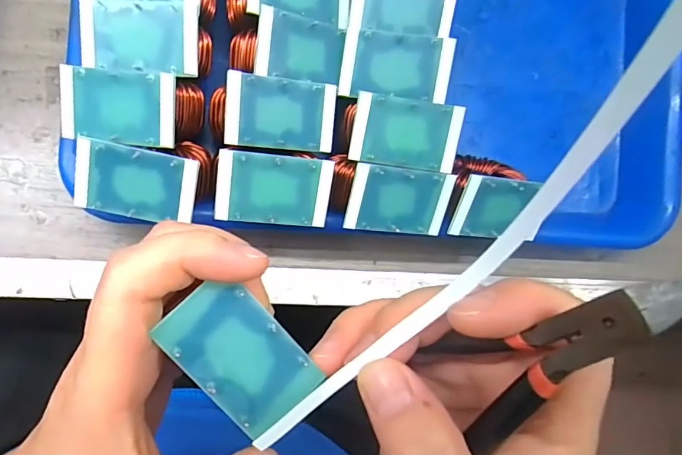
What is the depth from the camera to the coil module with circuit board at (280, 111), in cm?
20.0
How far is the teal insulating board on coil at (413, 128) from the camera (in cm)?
20.7
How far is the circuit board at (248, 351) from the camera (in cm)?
14.0
